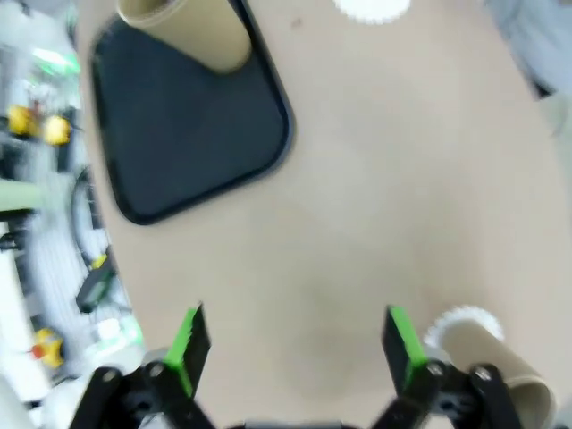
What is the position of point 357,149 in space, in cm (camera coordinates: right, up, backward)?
(7.4, 7.9, -33.4)

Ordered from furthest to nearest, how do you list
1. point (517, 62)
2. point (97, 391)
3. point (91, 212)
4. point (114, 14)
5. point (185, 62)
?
point (91, 212) → point (114, 14) → point (185, 62) → point (517, 62) → point (97, 391)

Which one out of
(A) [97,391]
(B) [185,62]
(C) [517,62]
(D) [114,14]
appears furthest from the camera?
(D) [114,14]

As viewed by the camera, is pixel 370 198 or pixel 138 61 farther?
pixel 138 61

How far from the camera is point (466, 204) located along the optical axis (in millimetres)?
310

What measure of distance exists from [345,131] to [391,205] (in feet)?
0.302

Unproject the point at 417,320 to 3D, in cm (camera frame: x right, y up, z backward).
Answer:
(14.4, -10.7, -32.8)

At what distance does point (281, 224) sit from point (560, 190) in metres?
0.335

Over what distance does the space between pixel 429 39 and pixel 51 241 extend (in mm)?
857

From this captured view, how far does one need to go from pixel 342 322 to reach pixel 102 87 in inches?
18.70

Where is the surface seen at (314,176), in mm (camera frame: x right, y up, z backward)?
(29, 51, -346)

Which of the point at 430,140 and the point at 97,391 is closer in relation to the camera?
the point at 97,391

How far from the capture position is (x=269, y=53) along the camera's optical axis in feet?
1.142

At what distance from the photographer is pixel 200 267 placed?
1.265 ft

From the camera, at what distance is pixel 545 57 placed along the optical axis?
383 mm

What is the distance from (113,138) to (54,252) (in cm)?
44.1

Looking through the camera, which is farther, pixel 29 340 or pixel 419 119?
pixel 29 340

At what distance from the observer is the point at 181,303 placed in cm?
39.6

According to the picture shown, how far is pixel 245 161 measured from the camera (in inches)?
14.19

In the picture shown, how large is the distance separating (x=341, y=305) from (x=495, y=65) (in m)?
0.332

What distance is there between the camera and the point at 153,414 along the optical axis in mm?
95

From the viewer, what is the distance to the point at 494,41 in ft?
0.932

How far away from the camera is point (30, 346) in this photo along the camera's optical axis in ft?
1.966
